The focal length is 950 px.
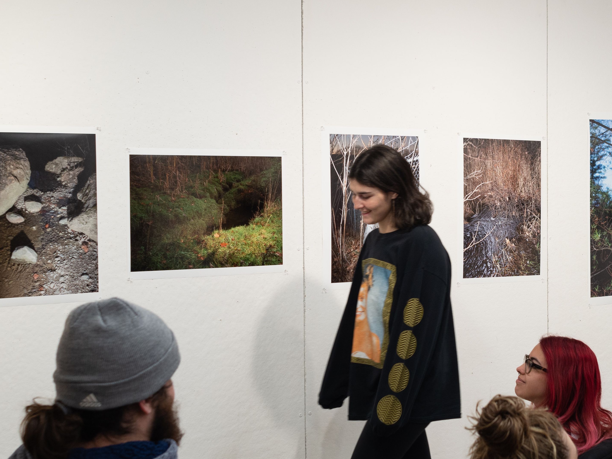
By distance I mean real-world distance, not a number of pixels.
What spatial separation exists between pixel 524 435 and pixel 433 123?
100 inches

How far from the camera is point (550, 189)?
4.65m

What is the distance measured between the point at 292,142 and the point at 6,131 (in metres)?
1.13

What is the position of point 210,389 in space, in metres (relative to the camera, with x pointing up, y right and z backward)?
(-0.64, -0.38, -3.86)

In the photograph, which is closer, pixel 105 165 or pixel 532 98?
pixel 105 165

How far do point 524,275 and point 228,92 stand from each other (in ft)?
5.65

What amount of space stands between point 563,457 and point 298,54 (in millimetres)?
2460

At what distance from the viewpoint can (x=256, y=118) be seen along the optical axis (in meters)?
3.93

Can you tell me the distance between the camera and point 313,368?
13.4ft

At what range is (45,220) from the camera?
3.54m

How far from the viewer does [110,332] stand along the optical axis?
155 centimetres

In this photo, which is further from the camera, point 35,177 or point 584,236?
point 584,236

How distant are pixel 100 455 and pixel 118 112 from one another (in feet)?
7.74

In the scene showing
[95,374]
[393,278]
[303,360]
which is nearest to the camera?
[95,374]

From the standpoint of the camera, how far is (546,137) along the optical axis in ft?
15.2

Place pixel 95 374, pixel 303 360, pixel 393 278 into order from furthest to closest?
pixel 303 360 > pixel 393 278 > pixel 95 374

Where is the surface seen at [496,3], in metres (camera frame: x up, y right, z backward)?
(1.07, 0.91, -4.48)

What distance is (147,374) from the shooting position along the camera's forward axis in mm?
1564

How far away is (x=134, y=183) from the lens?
146 inches

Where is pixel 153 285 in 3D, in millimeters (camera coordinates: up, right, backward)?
(-219, -589, -3738)

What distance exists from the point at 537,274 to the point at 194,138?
1860mm

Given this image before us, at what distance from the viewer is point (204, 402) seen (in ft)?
12.6
